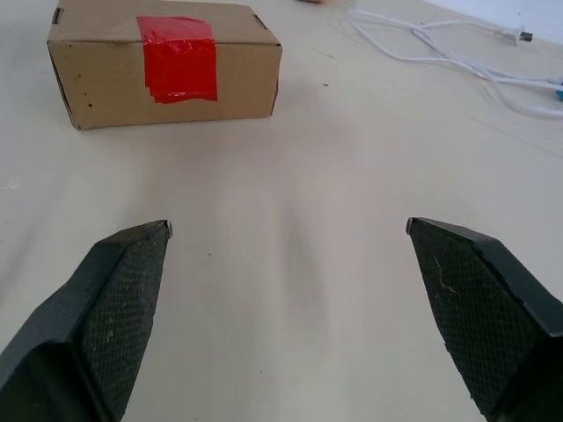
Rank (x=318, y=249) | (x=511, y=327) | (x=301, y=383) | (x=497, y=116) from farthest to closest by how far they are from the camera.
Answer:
1. (x=497, y=116)
2. (x=318, y=249)
3. (x=301, y=383)
4. (x=511, y=327)

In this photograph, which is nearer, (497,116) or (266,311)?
(266,311)

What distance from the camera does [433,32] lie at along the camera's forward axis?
0.506m

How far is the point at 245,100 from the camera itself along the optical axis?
0.841ft

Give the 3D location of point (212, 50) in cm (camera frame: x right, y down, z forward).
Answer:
(-4.1, -10.4, 22.2)

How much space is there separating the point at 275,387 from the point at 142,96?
194 millimetres

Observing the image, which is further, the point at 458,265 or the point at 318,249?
the point at 318,249

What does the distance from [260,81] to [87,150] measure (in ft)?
0.420

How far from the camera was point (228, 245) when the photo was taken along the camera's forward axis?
0.187m

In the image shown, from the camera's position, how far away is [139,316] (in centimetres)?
7.6

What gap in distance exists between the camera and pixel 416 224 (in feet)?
0.317

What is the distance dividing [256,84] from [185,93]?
0.052m

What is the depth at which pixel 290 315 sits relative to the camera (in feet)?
0.537

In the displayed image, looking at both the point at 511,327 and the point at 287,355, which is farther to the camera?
the point at 287,355

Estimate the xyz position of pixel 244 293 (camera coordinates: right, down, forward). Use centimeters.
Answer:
(-1.5, 4.2, 16.9)

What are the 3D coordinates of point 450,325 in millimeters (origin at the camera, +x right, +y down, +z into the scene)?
(41, 27, 78)

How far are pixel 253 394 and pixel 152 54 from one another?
199mm

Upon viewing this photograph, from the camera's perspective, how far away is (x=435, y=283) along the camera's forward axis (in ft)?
0.282

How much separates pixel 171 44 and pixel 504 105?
14.18 inches

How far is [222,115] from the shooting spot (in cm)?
25.9

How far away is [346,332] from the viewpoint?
159 millimetres

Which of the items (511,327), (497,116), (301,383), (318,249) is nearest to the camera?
(511,327)

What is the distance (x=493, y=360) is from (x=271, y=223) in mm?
146
